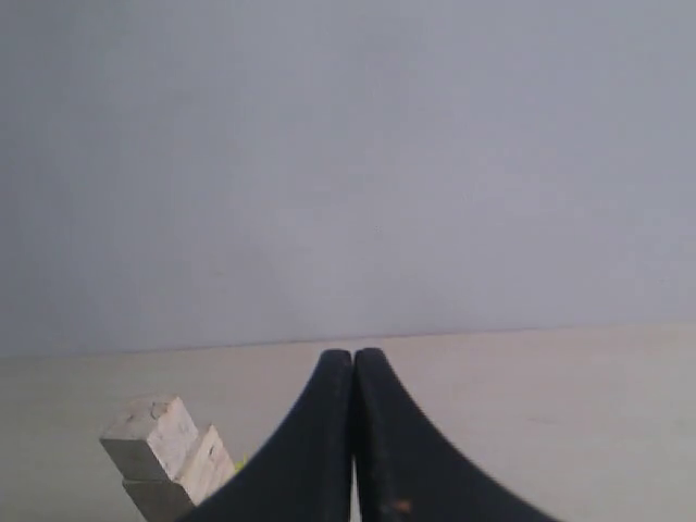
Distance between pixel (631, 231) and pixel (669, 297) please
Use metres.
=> Around 0.098 m.
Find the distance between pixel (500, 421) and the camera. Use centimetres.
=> Roughly 55.2 cm.
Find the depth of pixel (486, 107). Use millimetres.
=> Maybe 530 mm.
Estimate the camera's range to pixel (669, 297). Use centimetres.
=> About 59.8 cm from the camera.
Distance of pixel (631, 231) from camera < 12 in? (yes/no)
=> No
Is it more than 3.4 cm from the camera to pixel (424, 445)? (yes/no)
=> Yes
